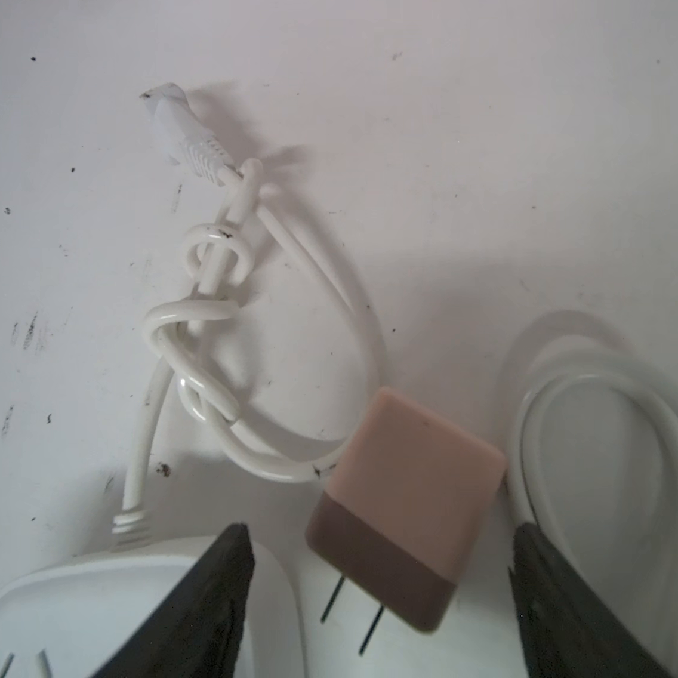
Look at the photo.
gripper-frame offset to the rounded white square strip at (122, 607): 0.070 m left, then 0.029 m down, then 0.003 m forward
forward fingertip travel left to the plug at (406, 506): 0.010 m
the plug at (406, 506) L-R distance from jaws: 0.007 m right
